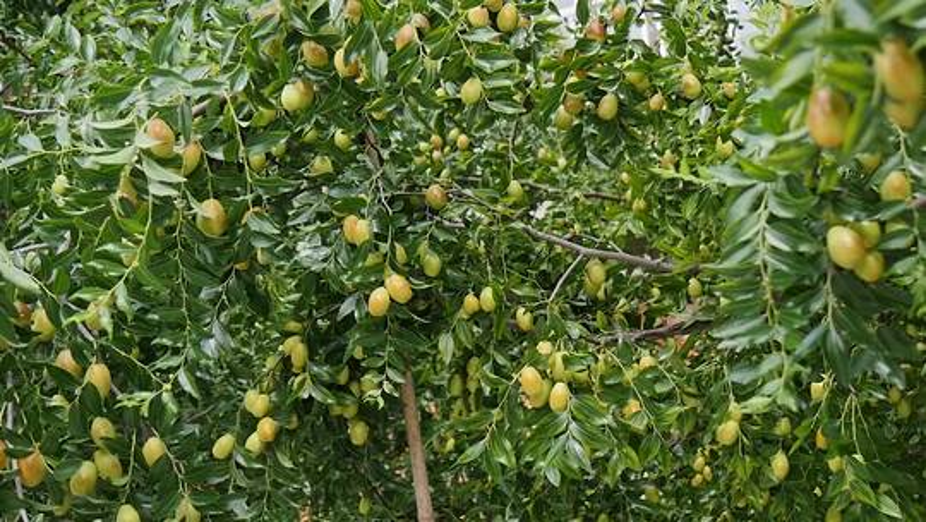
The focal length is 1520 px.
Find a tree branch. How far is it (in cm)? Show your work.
Location: (604, 253)
Edge pixels: (520, 227), (697, 270)
Size in the image = sqrt((697 - 520)^2 + (270 - 227)^2) = 182 px
Actual size ≈ 20.5 cm
Depth = focal length * actual size / size in the image = 1520 * 20.5 / 182 = 171.2 cm
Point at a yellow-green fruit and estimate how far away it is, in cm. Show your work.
Location: (901, 71)
Edge pixels: (885, 40), (914, 100)
Size in the image = sqrt((914 - 885)^2 + (100 - 40)^2) = 67 px
Actual size ≈ 3.7 cm
Depth = focal length * actual size / size in the image = 1520 * 3.7 / 67 = 83.9 cm
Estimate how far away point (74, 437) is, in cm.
140.8
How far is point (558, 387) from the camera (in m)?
1.49
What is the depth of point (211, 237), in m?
1.43
